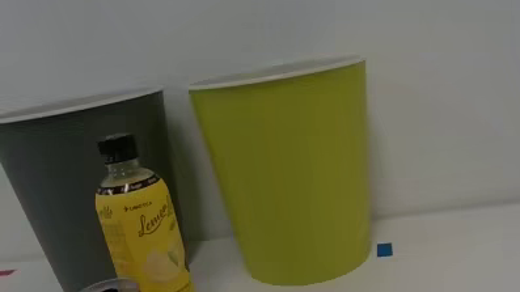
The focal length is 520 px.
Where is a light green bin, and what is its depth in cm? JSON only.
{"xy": [291, 169], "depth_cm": 51.9}
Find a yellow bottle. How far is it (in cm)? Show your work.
Position in the image: (138, 221)
Edge pixels: (112, 254), (180, 234)
Span in the image = sqrt((180 - 112)^2 + (254 - 234)^2) = 71 px
Real span: about 6.1 cm
Distance = focal length * real span / span in the image = 520 * 6.1 / 71 = 44.7 cm
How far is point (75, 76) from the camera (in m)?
0.69
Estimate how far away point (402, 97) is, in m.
0.67
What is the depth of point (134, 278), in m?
0.45
